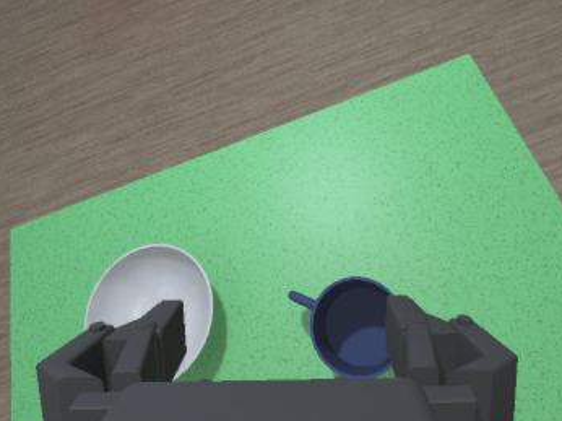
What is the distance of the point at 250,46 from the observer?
1.76 m

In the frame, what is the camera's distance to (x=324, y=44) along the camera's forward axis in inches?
65.65

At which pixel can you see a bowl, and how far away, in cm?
(148,286), 52.2 cm

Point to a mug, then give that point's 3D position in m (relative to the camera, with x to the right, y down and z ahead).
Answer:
(350, 325), at (0.080, 0.131, 0.450)

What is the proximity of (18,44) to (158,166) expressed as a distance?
1.23m

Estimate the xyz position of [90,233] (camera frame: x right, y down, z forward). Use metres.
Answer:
(-0.269, 0.031, 0.577)

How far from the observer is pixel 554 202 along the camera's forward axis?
0.43m

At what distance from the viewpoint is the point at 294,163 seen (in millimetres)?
527

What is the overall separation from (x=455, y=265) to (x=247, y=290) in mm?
250

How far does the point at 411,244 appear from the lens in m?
0.46

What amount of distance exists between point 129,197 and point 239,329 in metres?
0.25

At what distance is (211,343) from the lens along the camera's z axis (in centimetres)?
48.9

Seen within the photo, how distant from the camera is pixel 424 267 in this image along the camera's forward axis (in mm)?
449

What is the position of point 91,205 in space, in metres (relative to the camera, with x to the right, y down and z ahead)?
(-0.275, -0.008, 0.590)

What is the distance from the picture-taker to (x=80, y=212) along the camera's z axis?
59.1 centimetres
